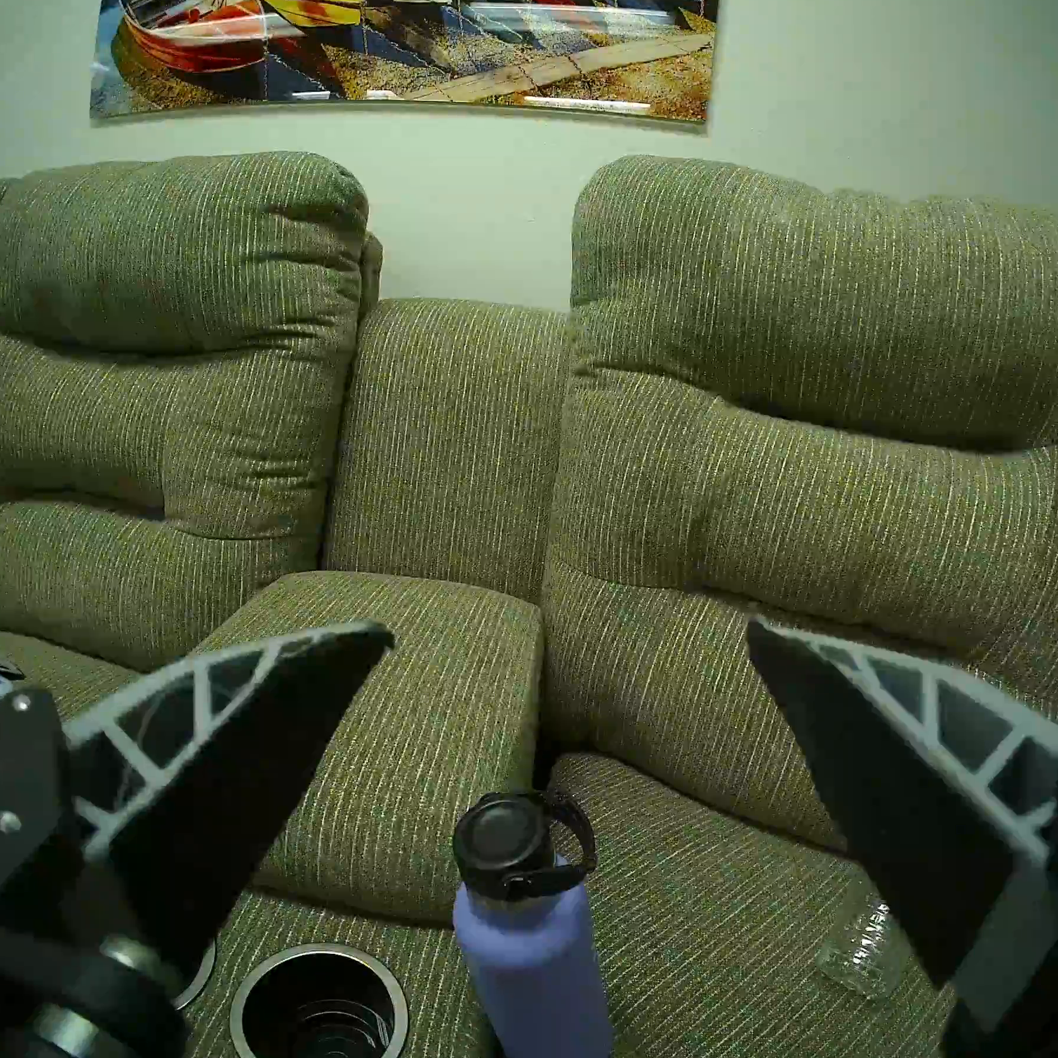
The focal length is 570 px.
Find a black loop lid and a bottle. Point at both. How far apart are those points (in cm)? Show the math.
Black loop lid: pixel (504, 848), depth ≈ 25.2 cm
Bottle: pixel (520, 901), depth ≈ 25.3 cm
Difference across the image ≈ 3.2 cm
Depth difference = 25.3 − 25.2 = 0.1 cm
Distance = √(difference across the image² + depth difference²) = √(3.2² + 0.1²) = 3.2 cm
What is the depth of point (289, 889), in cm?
34.9
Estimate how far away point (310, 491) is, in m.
0.694
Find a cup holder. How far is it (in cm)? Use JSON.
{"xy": [321, 1007], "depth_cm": 31.0}
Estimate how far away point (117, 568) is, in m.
0.627
